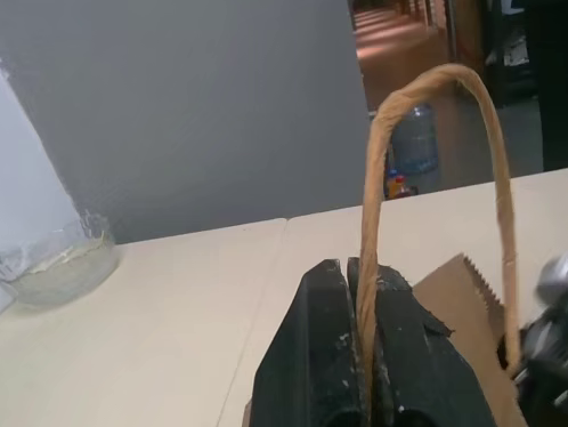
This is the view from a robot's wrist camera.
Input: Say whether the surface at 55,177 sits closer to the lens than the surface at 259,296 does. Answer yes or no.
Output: No.
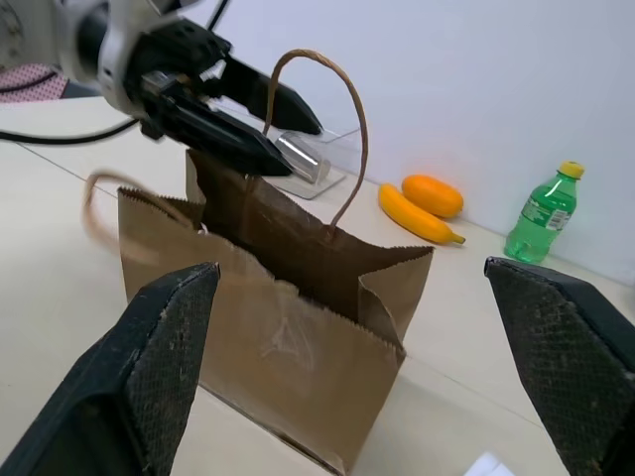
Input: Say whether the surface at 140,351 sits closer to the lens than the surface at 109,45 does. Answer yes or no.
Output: Yes.
